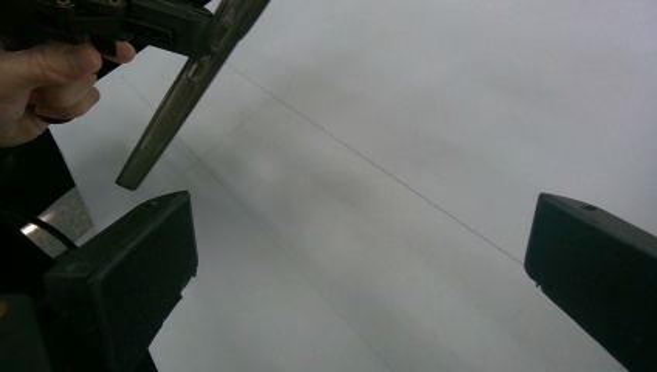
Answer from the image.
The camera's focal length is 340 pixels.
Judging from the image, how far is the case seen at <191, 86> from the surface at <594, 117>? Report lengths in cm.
~24.7 centimeters
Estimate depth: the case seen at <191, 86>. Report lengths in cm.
~13.2 centimeters
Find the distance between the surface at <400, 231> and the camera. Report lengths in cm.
~21.7 centimeters
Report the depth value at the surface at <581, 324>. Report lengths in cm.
~7.7 centimeters
